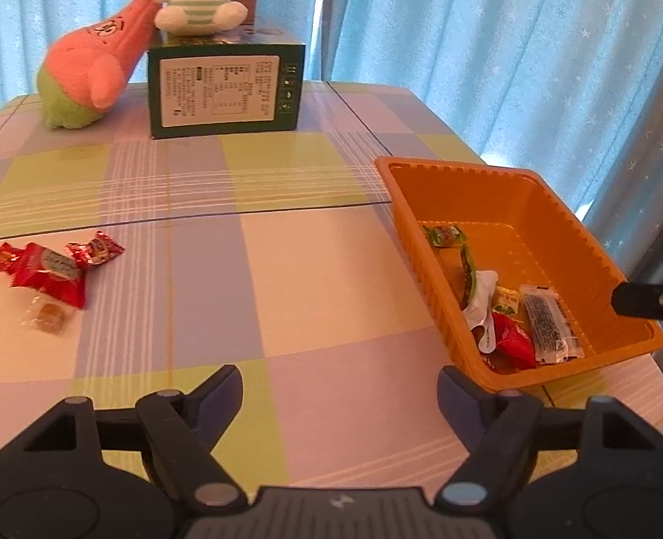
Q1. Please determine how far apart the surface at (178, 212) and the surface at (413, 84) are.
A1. Close to 64.3 centimetres.

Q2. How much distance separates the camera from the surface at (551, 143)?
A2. Roughly 91.1 centimetres.

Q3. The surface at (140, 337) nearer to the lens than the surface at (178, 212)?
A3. Yes.

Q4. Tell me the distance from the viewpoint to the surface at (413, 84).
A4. About 84.6 centimetres from the camera.

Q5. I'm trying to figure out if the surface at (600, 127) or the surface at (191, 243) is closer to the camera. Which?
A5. That would be the surface at (191, 243).

